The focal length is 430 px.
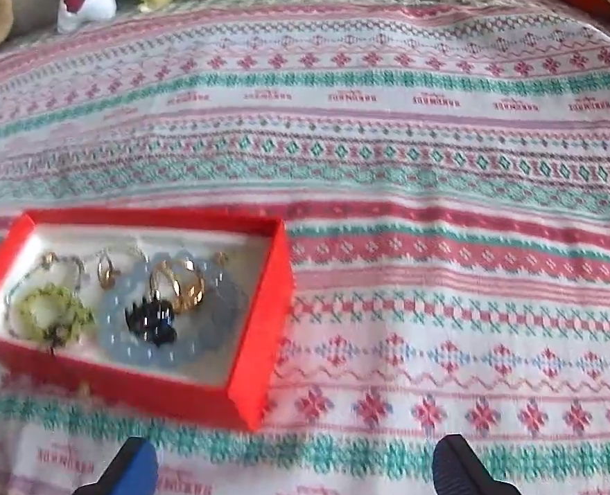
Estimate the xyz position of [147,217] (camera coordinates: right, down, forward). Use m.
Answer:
(-0.087, -0.019, 0.227)

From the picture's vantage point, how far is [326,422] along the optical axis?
0.19 m

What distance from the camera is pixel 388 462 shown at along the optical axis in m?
0.17

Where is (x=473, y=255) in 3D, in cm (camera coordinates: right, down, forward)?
(10.1, 0.2, 24.5)

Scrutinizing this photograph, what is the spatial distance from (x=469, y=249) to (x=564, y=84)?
8.54 inches

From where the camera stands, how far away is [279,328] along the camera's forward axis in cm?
21.8

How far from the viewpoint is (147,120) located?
0.35 metres

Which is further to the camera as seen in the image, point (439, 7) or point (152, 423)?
point (439, 7)

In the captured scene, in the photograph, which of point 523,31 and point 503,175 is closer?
point 503,175

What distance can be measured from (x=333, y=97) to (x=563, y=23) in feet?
0.80

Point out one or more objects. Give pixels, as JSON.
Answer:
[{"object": "pale blue beaded bracelet", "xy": [125, 343]}]

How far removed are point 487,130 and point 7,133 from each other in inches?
19.41

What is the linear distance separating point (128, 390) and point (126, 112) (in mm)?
290

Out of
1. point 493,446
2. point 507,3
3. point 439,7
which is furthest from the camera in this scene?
point 507,3

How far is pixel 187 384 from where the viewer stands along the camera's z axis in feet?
0.51

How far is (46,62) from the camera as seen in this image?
16.90 inches

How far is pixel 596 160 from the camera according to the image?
0.29 meters

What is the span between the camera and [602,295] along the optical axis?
0.730 ft
